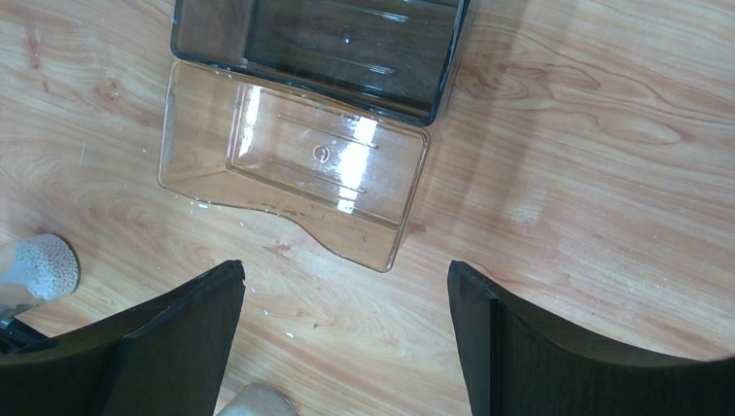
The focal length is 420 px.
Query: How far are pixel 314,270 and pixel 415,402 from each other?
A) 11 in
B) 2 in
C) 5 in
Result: C
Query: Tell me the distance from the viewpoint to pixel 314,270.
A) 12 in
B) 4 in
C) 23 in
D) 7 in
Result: A
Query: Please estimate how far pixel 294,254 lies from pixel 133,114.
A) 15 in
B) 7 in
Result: B
